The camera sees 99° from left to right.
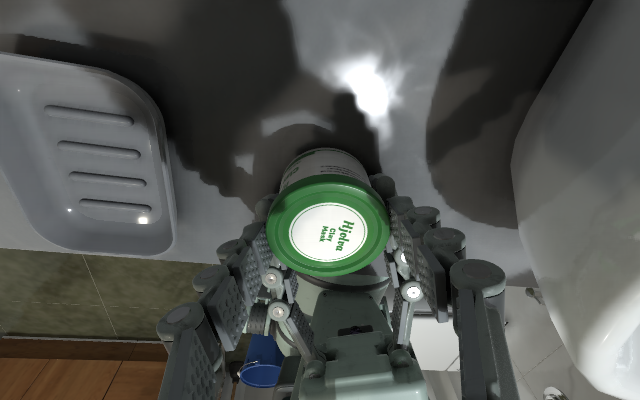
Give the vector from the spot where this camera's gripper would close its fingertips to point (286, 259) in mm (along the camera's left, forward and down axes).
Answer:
(24, 14, 14)

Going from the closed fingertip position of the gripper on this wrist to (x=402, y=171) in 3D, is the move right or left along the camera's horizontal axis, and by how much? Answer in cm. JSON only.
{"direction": "right", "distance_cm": 5.4}

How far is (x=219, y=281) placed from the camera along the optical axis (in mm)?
110

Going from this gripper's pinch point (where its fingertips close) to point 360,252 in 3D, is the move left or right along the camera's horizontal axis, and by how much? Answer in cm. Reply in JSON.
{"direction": "right", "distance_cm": 2.0}

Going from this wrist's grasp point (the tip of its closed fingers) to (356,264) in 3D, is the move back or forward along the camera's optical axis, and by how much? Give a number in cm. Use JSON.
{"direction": "forward", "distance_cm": 1.9}

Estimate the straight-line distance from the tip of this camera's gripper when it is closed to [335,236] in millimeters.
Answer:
8

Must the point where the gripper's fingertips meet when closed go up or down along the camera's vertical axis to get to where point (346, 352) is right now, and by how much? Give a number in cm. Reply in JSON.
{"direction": "down", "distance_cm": 9.0}

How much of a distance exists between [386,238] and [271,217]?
65mm

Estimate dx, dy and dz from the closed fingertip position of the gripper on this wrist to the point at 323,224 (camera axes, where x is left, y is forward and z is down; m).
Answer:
(0.002, 0.001, -0.008)

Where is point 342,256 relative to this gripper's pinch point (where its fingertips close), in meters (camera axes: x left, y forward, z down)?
(-0.009, 0.016, 0.013)

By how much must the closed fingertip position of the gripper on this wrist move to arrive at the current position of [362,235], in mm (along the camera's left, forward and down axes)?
(-20, 7, -1)

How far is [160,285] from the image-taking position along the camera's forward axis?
146.1 centimetres

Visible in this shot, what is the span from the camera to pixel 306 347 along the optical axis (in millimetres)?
186

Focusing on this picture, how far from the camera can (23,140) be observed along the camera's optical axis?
155mm

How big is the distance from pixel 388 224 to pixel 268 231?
66mm

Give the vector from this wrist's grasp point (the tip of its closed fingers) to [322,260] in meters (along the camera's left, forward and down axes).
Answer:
(0.003, 0.018, 0.015)

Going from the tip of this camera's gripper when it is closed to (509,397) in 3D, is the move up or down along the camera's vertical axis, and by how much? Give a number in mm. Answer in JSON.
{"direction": "down", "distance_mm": 19}

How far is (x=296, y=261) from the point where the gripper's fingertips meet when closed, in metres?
0.030

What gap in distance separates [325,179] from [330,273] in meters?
0.066

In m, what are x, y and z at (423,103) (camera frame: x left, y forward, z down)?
(-0.064, 0.168, -0.059)
